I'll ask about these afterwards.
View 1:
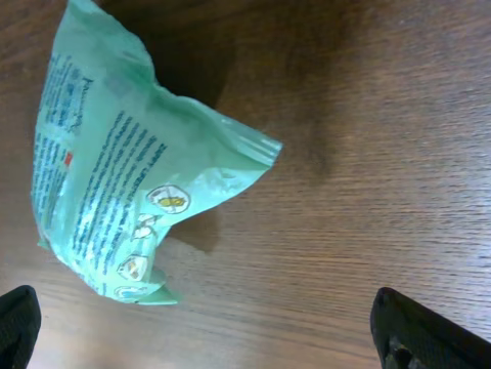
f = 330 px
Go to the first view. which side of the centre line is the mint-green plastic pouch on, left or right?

Left

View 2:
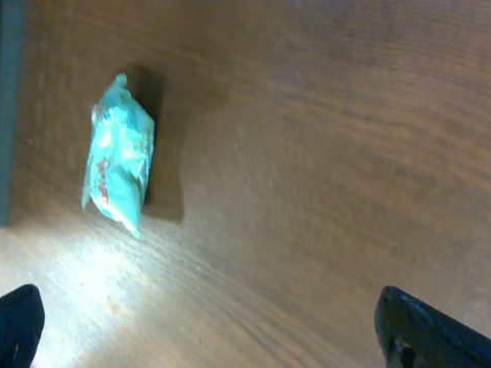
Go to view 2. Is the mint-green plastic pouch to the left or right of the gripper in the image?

Left

